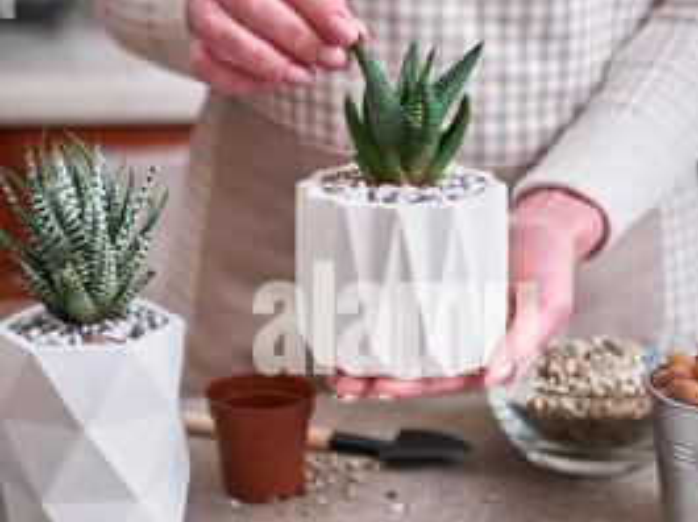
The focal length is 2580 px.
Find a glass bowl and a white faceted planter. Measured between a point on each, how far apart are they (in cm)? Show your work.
Glass bowl: pixel (580, 412), depth ≈ 157.3 cm
White faceted planter: pixel (401, 280), depth ≈ 143.1 cm
Difference in the image plane ≈ 13.3 cm
Depth difference = 157.3 − 143.1 = 14.2 cm
Total distance = √(difference in the image plane² + depth difference²) = √(13.3² + 14.2²) = 19.5 cm
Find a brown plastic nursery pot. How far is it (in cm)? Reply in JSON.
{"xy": [262, 433], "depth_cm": 155.1}
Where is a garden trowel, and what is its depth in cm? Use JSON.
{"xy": [362, 444], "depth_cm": 162.6}
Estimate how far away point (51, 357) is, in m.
1.436
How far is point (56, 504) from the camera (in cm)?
146.8
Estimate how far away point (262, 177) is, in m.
1.807
